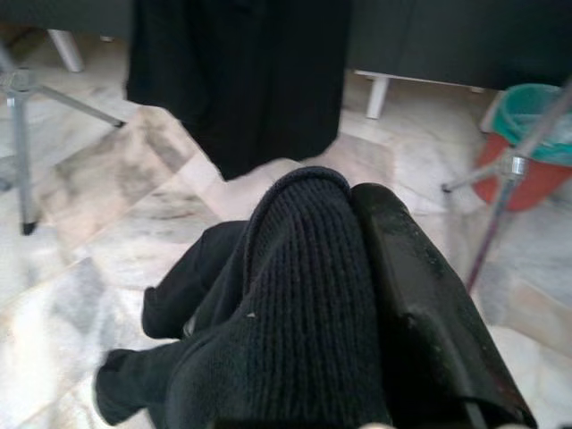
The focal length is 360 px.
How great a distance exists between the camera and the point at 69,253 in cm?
88.8

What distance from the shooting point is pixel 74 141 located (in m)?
1.113

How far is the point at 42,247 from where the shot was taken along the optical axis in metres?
0.898

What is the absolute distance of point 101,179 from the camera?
1.025m

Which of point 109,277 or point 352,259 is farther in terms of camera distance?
point 109,277

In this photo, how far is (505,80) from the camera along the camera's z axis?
95.3 cm

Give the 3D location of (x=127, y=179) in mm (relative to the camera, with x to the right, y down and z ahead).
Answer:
(-452, -83, 1027)

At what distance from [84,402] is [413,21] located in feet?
3.622

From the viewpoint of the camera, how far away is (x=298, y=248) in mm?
64

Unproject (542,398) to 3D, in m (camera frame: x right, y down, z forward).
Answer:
(0.509, 0.378, 0.722)

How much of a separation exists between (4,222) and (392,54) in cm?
110.5

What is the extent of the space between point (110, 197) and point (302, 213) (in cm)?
104.2

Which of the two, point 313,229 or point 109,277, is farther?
point 109,277

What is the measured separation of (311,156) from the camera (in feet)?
2.899

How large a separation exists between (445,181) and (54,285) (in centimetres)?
105.1

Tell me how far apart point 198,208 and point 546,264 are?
2.914ft

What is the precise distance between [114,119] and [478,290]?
44.17 inches

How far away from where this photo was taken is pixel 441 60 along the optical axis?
37.20 inches

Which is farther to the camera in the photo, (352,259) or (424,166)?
(424,166)

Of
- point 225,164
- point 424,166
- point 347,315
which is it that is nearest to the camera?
point 347,315

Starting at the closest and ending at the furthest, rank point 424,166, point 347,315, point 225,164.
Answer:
point 347,315
point 225,164
point 424,166

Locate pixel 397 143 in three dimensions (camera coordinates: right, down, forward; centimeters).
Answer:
(34.7, -20.4, 113.5)

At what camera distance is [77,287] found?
838 mm
